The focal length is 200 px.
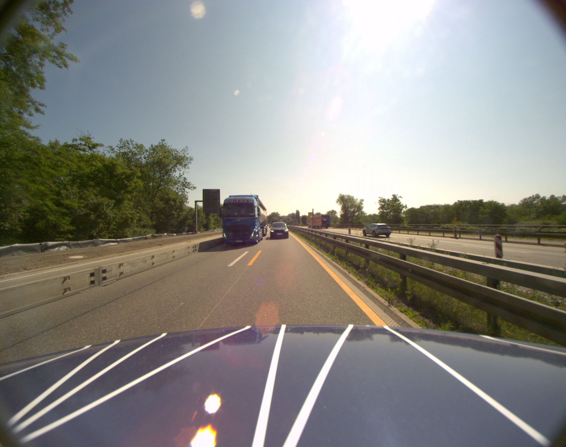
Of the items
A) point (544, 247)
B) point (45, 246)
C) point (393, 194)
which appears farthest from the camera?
point (393, 194)

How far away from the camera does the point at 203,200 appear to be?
34744 millimetres

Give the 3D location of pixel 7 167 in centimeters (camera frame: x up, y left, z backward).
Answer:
(334, 1580, -1135)

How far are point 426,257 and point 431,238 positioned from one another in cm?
1782

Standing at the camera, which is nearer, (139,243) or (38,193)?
(38,193)

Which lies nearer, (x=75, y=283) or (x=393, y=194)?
(x=75, y=283)

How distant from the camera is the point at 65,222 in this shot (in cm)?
1300

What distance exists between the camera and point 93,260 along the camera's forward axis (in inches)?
401

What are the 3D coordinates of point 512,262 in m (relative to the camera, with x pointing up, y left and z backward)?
(-1.69, -10.56, -9.18)

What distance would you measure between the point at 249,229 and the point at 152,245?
27.5ft

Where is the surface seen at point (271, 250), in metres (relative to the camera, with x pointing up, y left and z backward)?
(-1.52, 0.82, -12.37)

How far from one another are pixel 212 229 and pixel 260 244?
110 feet

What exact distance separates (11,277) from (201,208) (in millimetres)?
32051

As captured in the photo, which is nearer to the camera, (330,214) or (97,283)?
(97,283)

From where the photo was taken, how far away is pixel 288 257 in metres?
9.50

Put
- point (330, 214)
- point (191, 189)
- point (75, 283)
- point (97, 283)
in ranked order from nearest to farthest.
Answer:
point (75, 283) → point (97, 283) → point (191, 189) → point (330, 214)

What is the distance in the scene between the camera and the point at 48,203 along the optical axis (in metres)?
12.9

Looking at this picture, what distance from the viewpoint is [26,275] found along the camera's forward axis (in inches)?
293

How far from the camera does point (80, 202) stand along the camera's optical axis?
14.2m

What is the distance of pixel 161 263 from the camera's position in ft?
26.7

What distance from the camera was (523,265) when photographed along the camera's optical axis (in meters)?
8.45

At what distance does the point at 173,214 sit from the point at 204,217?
7.53m

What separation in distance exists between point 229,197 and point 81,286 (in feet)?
34.9
